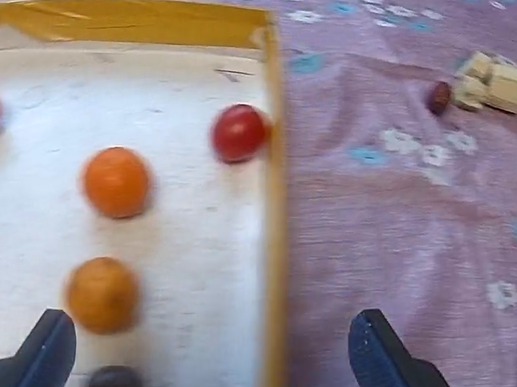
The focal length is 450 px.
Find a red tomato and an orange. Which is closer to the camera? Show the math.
Red tomato: at (239, 130), depth ≈ 23.0 cm
Orange: at (117, 172), depth ≈ 20.4 cm
Comparison: 20.4 < 23.0
Closer to the camera: orange
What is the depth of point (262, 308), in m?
0.19
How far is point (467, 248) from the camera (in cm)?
21.0
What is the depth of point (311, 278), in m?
0.20
